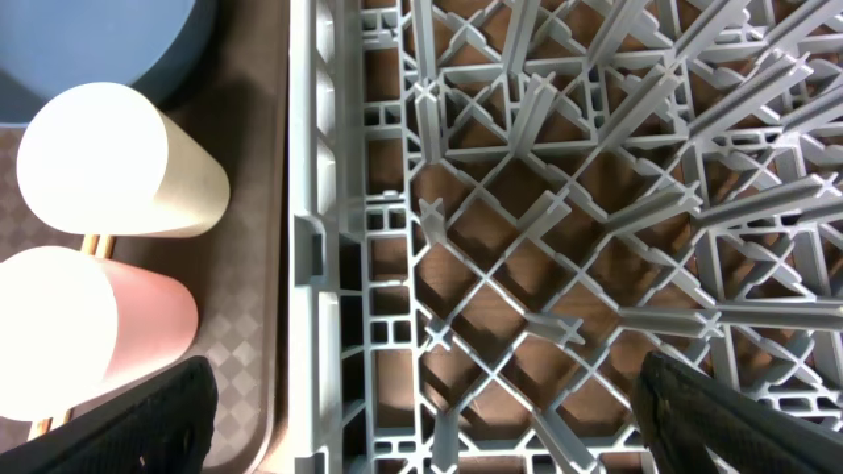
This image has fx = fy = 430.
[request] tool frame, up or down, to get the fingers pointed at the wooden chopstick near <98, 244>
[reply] The gripper should go down.
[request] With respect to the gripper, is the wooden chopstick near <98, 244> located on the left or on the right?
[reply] Should be left.
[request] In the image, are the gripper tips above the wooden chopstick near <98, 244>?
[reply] No.
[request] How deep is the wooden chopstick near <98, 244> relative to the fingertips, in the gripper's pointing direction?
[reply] Roughly 0.179 m ahead of the tips.
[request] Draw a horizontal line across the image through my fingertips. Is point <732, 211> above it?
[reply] Yes.
